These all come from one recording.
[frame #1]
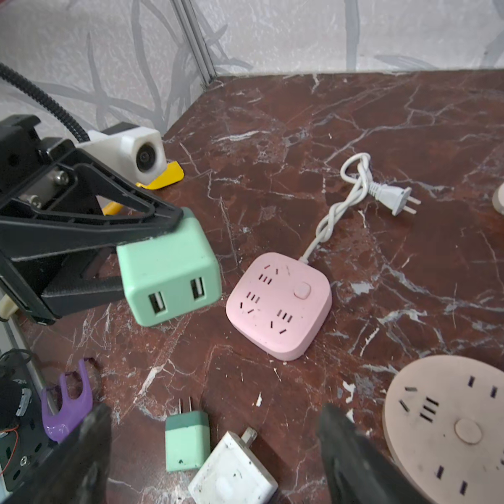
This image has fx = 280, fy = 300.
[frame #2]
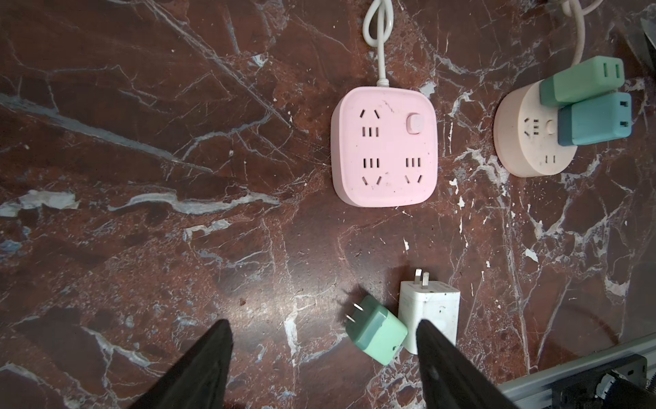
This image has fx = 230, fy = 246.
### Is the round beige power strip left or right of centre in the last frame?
Right.

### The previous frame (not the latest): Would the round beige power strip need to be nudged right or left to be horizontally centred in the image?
Left.

